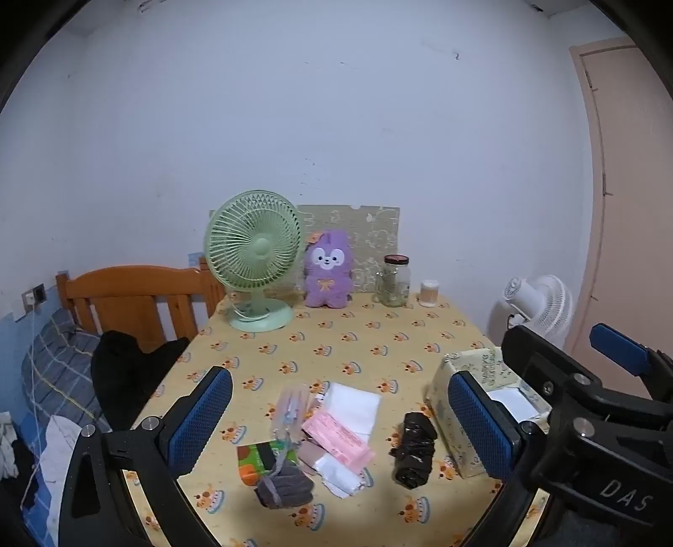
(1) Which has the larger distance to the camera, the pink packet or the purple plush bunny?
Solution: purple plush bunny
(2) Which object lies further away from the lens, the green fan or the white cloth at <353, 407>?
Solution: green fan
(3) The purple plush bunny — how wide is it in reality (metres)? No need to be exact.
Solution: 0.13
